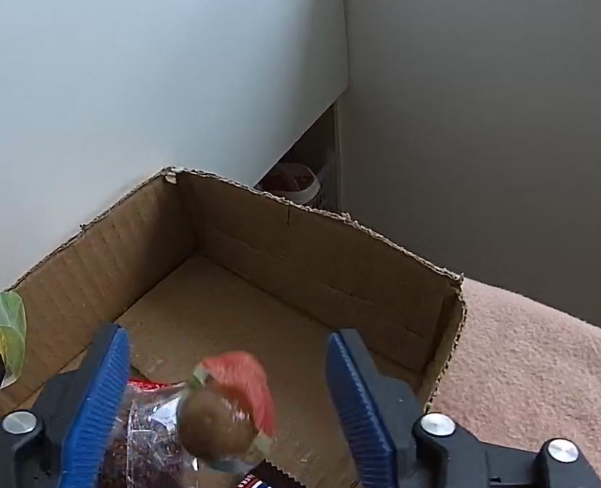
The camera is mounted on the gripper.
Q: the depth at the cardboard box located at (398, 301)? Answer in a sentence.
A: The camera sees the cardboard box located at (398, 301) at a depth of 7.3 inches.
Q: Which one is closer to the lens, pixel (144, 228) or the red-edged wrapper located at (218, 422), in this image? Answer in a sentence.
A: Between pixel (144, 228) and the red-edged wrapper located at (218, 422), the one more in the foreground is the red-edged wrapper located at (218, 422).
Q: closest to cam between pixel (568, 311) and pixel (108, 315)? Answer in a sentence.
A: Between pixel (568, 311) and pixel (108, 315), the lens is nearest to pixel (108, 315).
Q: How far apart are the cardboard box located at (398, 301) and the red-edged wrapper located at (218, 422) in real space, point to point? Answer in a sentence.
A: The direct distance between the cardboard box located at (398, 301) and the red-edged wrapper located at (218, 422) works out to 3.6 inches.
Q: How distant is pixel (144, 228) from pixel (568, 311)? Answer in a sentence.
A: The segment joining pixel (568, 311) and pixel (144, 228) has a length of 30.1 inches.
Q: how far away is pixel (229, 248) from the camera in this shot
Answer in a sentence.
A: The camera sees pixel (229, 248) at a depth of 9.5 inches.
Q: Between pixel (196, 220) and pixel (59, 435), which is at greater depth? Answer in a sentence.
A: Looking at pixel (196, 220) and pixel (59, 435), the one further back is pixel (196, 220).
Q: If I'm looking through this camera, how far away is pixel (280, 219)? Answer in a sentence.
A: The distance from the camera to pixel (280, 219) is 8.1 inches.
